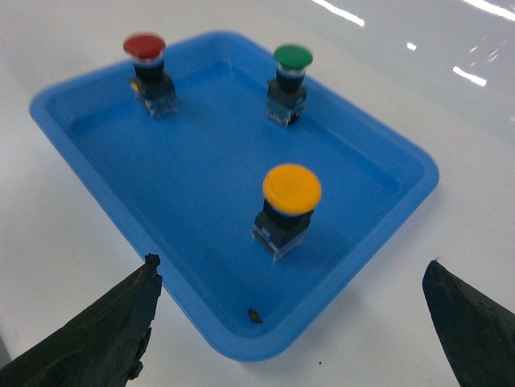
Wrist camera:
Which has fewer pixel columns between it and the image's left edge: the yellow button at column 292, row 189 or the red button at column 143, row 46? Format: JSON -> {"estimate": "the red button"}
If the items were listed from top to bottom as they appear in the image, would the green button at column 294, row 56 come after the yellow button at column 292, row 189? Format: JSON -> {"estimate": "no"}
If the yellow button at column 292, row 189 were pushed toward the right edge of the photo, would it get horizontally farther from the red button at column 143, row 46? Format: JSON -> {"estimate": "yes"}
